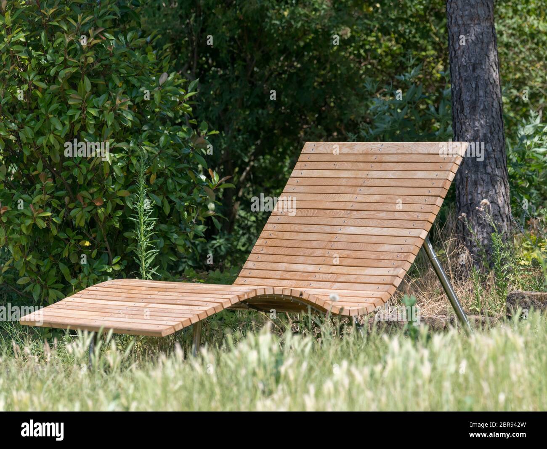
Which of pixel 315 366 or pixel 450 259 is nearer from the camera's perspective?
pixel 315 366

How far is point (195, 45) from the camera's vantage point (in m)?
17.2

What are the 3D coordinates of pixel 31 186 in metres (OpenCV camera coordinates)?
(-1.88, -0.29, 11.17)

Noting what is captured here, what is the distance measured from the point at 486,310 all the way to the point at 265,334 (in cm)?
244

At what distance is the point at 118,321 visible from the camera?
7.12 m

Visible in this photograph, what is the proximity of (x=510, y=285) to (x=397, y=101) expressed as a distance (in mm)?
3974

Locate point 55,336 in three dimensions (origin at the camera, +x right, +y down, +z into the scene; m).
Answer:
(-1.61, 0.83, 10.62)

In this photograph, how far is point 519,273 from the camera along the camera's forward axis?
34.8 ft

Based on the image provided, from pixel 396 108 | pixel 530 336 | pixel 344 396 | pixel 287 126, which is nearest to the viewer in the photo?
pixel 344 396

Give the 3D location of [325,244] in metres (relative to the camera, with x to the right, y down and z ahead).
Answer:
(0.35, 0.14, 9.56)

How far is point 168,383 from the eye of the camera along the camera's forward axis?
5.44 meters

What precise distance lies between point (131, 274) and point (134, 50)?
190cm

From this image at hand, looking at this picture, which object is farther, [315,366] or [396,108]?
[396,108]

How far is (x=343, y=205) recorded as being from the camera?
985 centimetres

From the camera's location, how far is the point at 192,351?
25.5 ft

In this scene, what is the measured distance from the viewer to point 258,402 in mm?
4996

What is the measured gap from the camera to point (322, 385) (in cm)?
566

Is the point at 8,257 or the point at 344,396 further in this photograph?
the point at 8,257

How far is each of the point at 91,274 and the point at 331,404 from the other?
5.87 metres

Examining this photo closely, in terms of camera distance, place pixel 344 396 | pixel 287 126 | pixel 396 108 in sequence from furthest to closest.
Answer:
pixel 287 126
pixel 396 108
pixel 344 396

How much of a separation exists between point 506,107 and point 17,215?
11.6 meters

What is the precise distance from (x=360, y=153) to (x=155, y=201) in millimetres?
1563

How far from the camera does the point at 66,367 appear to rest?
8750mm
